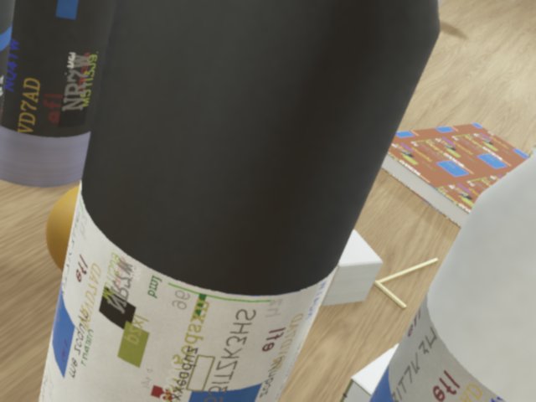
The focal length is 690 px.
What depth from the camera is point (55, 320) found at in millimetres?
240

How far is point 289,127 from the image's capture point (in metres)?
0.166

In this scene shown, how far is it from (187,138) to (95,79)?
30.7cm

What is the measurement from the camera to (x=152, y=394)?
0.213 metres

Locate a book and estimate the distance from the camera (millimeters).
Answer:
[450, 165], 685 millimeters

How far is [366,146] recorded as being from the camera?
181mm

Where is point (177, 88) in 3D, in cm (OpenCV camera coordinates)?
(-2.2, -2.7, 16.7)

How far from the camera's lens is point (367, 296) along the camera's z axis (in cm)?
48.5

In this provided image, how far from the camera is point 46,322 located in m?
0.376

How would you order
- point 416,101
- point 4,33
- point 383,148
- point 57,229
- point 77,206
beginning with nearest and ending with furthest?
1. point 383,148
2. point 77,206
3. point 4,33
4. point 57,229
5. point 416,101

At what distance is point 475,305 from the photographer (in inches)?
7.90

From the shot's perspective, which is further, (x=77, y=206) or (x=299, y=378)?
(x=299, y=378)

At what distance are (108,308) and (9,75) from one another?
278 mm

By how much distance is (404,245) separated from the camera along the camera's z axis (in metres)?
0.560

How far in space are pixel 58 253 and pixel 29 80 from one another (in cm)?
11.9

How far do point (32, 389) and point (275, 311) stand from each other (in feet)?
0.613

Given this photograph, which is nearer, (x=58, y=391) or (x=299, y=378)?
(x=58, y=391)

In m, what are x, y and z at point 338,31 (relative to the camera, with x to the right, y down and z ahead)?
(0.016, -0.038, 0.155)
